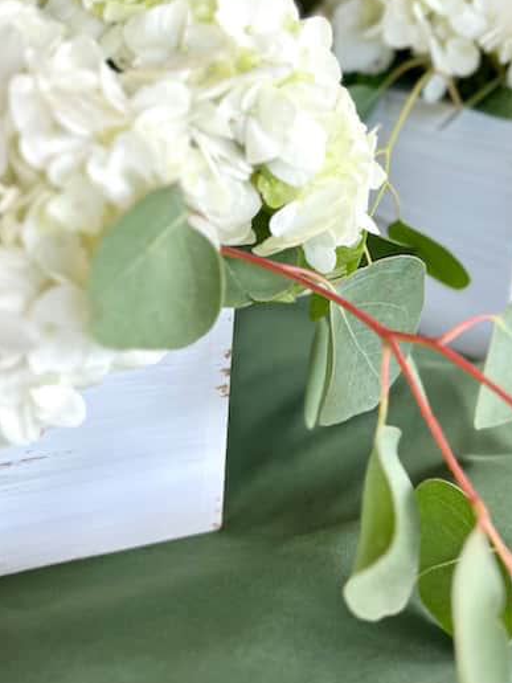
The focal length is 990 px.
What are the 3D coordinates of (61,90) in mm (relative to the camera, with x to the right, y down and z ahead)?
(-70, -90, 351)

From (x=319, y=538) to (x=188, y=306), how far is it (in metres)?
0.21

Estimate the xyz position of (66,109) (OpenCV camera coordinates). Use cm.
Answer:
(-7, -8, 35)

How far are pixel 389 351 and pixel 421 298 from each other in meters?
0.06

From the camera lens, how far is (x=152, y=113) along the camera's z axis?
36 cm

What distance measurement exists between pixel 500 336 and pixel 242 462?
22 centimetres

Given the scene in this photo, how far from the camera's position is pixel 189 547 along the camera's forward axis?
0.55 m

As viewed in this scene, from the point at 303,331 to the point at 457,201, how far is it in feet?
0.49

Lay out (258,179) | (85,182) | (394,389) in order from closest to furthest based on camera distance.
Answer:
(85,182)
(258,179)
(394,389)

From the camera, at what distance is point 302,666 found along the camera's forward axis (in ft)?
1.49

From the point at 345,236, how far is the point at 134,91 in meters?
0.12

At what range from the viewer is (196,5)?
1.32 ft

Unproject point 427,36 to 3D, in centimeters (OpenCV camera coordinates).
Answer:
(11, -20, 63)

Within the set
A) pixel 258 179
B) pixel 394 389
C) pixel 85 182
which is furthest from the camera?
pixel 394 389

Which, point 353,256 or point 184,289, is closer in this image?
point 184,289

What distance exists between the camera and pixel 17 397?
0.38 metres

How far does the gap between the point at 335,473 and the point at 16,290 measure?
0.30 metres

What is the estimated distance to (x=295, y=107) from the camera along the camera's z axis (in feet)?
1.30

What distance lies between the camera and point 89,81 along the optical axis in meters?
0.36

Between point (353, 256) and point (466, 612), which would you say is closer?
point (466, 612)

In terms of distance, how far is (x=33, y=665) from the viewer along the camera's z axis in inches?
17.9

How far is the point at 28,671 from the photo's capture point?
452 mm

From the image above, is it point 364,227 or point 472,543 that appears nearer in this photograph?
point 472,543
